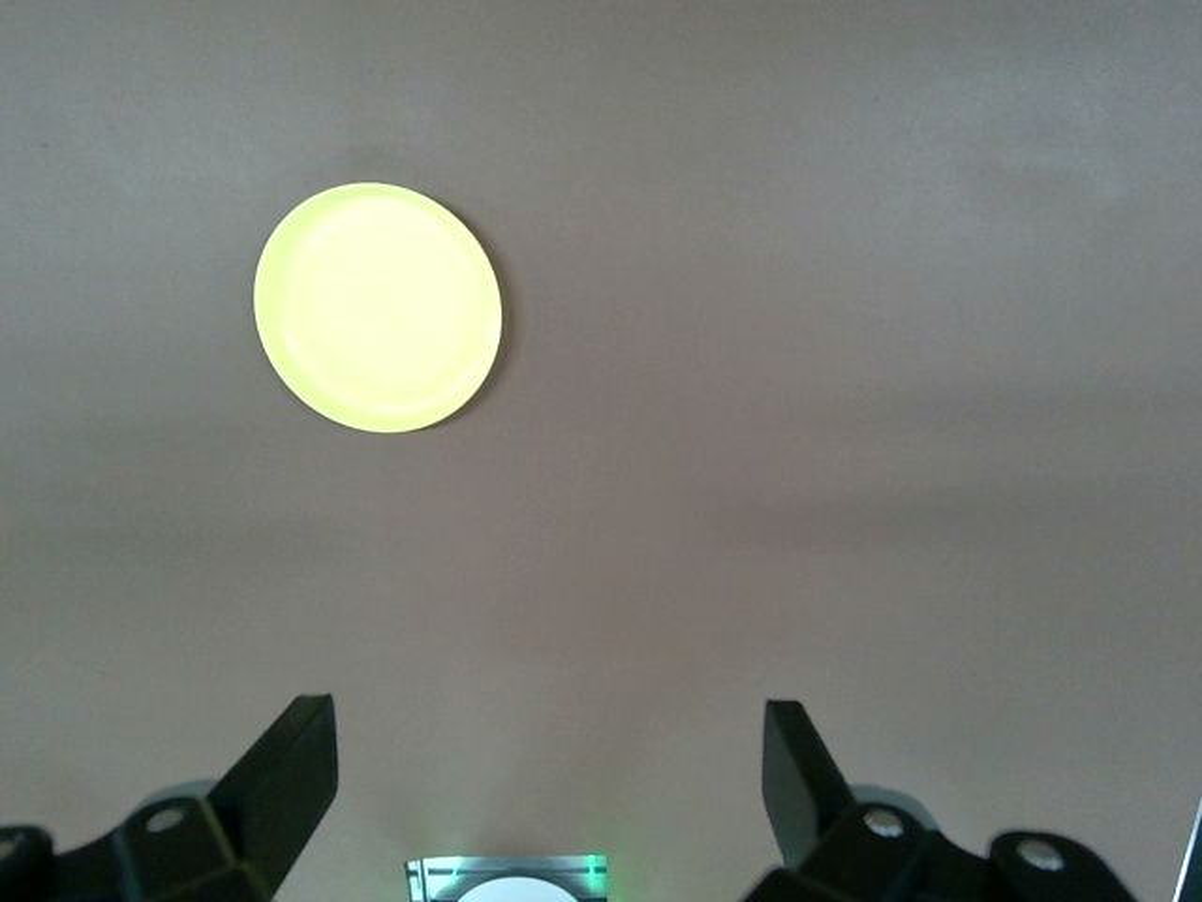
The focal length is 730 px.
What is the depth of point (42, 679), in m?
0.646
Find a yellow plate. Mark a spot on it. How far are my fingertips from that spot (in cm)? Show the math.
Where the fingertips would meet: at (557, 718), depth ~ 16.4 cm
Yellow plate: at (376, 305), depth ~ 55.8 cm
Ahead = object depth - fingertip depth = 55.8 - 16.4 = 39.4 cm
Right of the fingertips ~ -16.5 cm
Down from the fingertips ~ -17.4 cm
Total distance = sqrt(ahead**2 + right**2 + down**2) = sqrt(39.4**2 + (-16.5)**2 + (-17.4)**2) = 46.1 cm
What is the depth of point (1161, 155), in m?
0.534
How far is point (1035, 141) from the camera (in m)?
0.530
